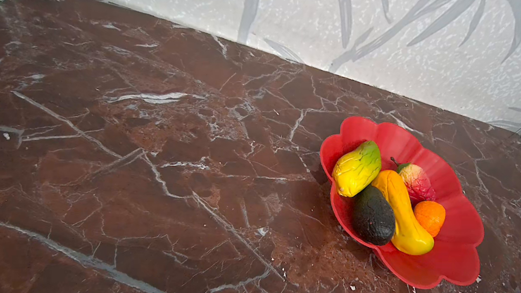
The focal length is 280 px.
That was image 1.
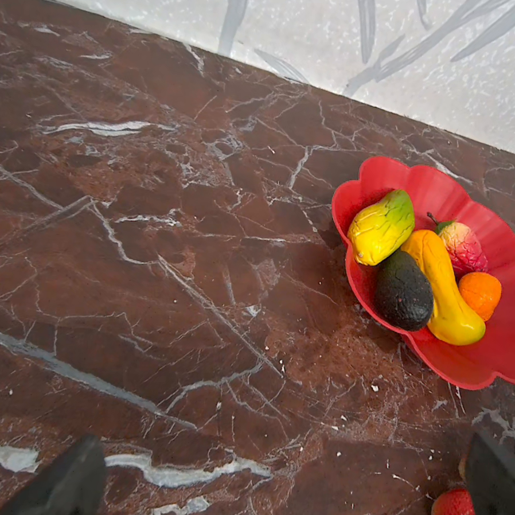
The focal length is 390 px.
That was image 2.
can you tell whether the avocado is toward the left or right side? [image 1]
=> right
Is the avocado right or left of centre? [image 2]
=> right
